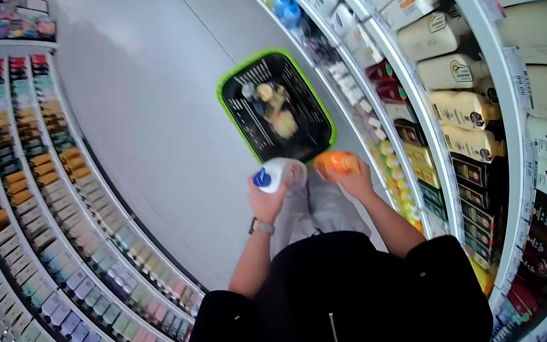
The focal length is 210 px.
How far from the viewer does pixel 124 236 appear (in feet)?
4.069

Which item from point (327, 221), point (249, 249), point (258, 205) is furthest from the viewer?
point (327, 221)

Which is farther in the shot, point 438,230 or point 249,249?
point 438,230

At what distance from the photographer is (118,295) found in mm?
951

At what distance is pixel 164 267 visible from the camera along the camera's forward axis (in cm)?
138.0

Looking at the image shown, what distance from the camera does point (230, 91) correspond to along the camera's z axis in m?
0.981

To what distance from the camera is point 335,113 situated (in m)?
1.230

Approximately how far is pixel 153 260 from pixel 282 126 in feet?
4.478

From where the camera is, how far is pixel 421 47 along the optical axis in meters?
0.327

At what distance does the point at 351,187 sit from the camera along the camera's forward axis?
0.504 m

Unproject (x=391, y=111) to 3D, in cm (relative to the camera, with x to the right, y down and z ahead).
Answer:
(46.4, -22.9, 72.0)

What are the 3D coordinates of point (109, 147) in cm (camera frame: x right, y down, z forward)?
(-126.0, -16.2, 128.4)

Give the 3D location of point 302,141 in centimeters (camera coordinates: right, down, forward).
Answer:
(17.4, -17.1, 124.8)

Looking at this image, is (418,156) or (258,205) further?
(418,156)

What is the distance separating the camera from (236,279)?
44.2 cm

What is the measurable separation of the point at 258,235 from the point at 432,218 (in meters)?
0.902

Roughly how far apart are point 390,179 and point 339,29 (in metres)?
0.852

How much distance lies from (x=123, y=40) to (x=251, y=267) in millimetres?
1680

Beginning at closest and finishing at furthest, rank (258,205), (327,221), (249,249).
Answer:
(249,249) → (258,205) → (327,221)

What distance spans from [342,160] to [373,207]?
139 mm

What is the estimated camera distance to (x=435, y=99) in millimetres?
404

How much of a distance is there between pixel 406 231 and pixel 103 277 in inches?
63.44
